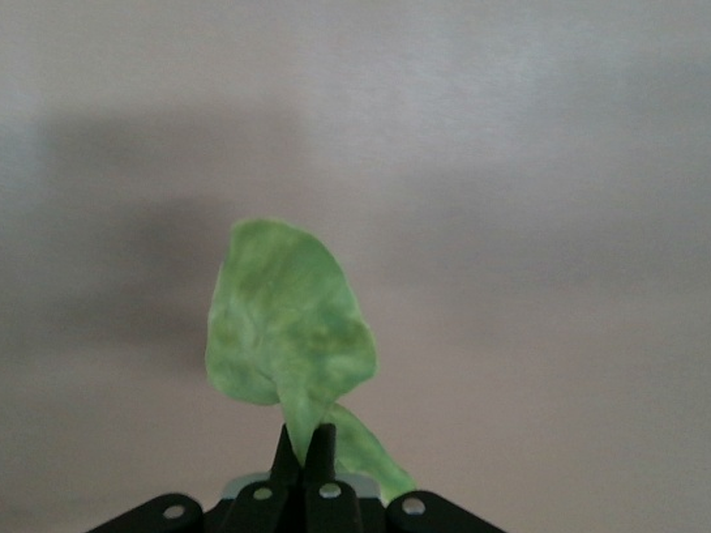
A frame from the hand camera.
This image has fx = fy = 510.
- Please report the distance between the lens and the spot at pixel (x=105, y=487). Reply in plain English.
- The photo places the spot at pixel (x=105, y=487) at a depth of 34.0 centimeters.
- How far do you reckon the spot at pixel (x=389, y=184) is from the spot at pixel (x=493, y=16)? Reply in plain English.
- distance from the spot at pixel (x=389, y=184) to the spot at pixel (x=493, y=16) is roughly 11.3 centimeters
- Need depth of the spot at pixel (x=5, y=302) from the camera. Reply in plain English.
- Along the camera's viewing axis, the spot at pixel (x=5, y=302) is 29.7 centimeters out.
